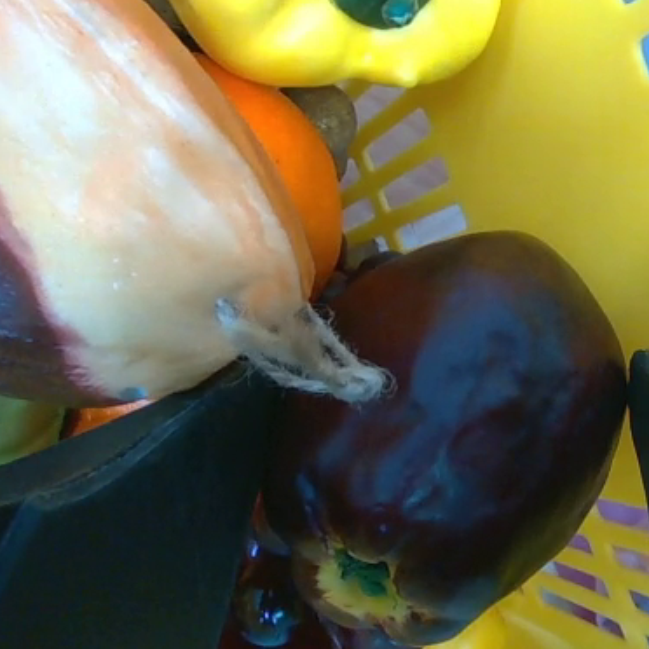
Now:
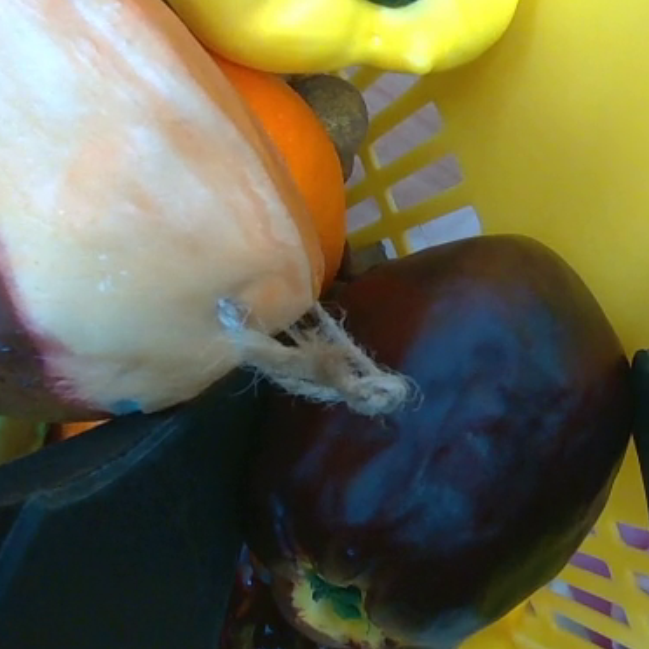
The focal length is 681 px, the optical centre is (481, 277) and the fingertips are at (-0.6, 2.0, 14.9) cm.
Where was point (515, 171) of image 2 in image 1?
[497, 171]
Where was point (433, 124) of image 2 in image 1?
[422, 128]
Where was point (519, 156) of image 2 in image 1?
[500, 157]
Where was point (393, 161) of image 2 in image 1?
[385, 163]
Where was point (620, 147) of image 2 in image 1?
[590, 147]
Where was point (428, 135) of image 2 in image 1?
[417, 138]
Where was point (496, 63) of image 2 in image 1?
[478, 74]
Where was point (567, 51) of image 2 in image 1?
[542, 60]
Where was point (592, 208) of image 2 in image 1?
[567, 203]
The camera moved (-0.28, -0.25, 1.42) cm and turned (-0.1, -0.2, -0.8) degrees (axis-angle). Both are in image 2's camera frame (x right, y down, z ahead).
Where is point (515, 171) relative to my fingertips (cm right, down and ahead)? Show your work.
Same point in image 1: (497, 171)
Lens distortion: small
With the camera's turn undone = (497, 171) rotated by (0.1, 0.2, 0.8) degrees = (501, 170)
Disparity in x = 501 - 515 = -14 px
Pixels from centre = 501 - 481 = 20 px
Depth = (focal length * move right - pixels from centre * move ahead) / disparity = (681 * (-0.28) - 20 * 1.42) / (-14) = (-190.68 - 28.4) / (-14) = -219.08 / (-14) = 15.6 cm
Right of the camera = (x - centre x) * depth / focal length = (515 - 481) * 15.6 / 681 = 0.8 cm
Down from the camera = (y - centre y) * depth / focal length = (171 - 277) * 15.6 / 681 = -2.4 cm
From the fingertips = (right, down, depth) - fingertips = (0.8, -2.4, 15.6) - (-0.6, 2.0, 14.9) = (1.4, -4.4, 0.7) cm
Between the fingers? no
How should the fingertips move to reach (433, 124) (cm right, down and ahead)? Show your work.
Same point in image 1: (422, 128)
Lens distortion: small
With the camera's turn undone = (422, 128) rotated by (0.1, 0.2, 0.8) degrees = (426, 126)
Disparity in x = 426 - 433 = -7 px, too small to triangulate
Depth ~ 18.3 cm
Right of the camera = (x - centre x) * depth / focal length = (433 - 481) * 18.3 / 681 = -1.3 cm
Down from the camera = (y - centre y) * depth / focal length = (124 - 277) * 18.3 / 681 = -4.1 cm
From the fingertips = (right, down, depth) - fingertips = (-1.3, -4.1, 18.3) - (-0.6, 2.0, 14.9) = (-0.7, -6.1, 3.4) cm
Between the fingers? no
